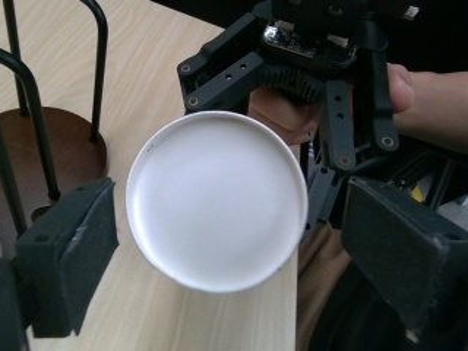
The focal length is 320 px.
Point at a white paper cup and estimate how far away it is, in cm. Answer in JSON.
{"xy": [217, 201], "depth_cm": 9.2}
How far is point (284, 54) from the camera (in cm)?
16.6
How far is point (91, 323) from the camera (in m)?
0.199
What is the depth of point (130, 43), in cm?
40.6
